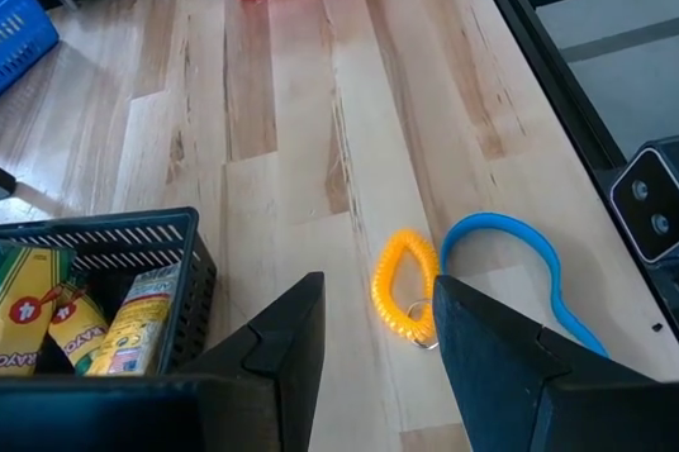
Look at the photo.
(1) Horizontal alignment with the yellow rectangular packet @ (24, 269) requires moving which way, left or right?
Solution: left
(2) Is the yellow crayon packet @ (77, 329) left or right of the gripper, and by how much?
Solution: left by 15.6 cm
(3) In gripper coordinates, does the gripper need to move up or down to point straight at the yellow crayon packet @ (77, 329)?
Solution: down
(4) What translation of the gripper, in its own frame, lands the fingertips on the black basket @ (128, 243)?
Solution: left by 13.5 cm, down by 3.5 cm, forward by 12.4 cm
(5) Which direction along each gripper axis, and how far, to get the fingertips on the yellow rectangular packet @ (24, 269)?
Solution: left by 18.0 cm, down by 4.0 cm, forward by 10.0 cm
